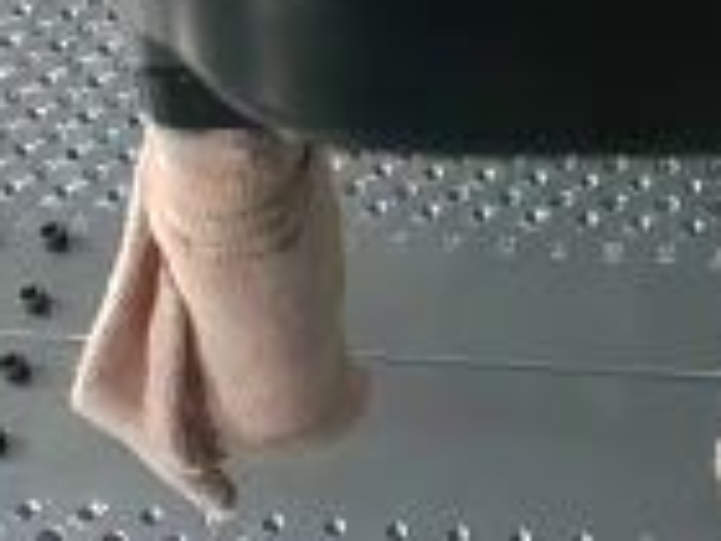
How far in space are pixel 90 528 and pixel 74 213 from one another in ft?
0.460

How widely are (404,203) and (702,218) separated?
0.114m

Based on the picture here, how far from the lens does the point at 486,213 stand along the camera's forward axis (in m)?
0.596

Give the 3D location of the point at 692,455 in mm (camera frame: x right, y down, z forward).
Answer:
(112, 63, 520)

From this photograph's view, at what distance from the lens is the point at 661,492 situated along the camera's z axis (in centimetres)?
51.2

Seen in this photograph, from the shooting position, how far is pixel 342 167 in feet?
2.012

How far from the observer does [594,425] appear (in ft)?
1.740

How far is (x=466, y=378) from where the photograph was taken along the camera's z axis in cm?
54.5

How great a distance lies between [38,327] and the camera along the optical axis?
0.567 metres

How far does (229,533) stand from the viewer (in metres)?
0.509

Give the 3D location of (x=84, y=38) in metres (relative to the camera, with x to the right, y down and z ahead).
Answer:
(-0.115, -0.097, 0.667)

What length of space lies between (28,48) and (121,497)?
22.8 cm

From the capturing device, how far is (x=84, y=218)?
600 mm

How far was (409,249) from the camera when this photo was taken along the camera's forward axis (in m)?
0.584

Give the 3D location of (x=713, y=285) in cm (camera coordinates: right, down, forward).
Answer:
(13.0, 0.6, 56.7)
